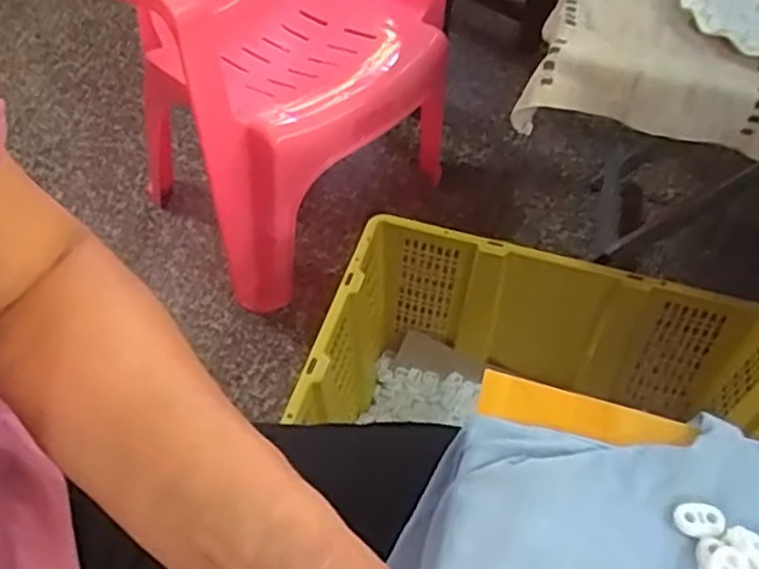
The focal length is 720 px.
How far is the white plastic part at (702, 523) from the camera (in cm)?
33.4
